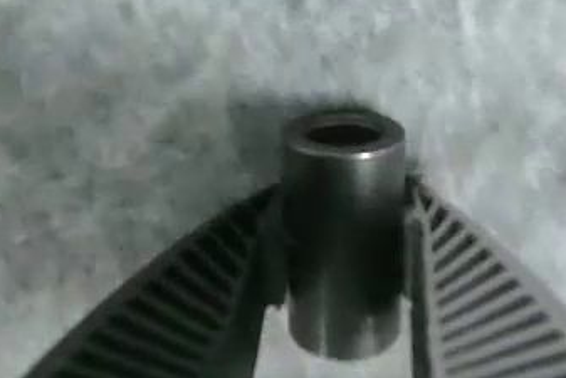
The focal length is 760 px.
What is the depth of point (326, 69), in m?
0.112
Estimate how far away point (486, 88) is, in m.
0.111
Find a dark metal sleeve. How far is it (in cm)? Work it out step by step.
Pixel: (341, 231)
Edge pixels: (342, 105), (342, 360)
Span in pixels = 360 - 105 = 255 px
True span: about 3.8 cm
Distance from the camera = focal length * true span / span in pixels = 760 * 3.8 / 255 = 11.3 cm
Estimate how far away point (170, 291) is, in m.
0.100
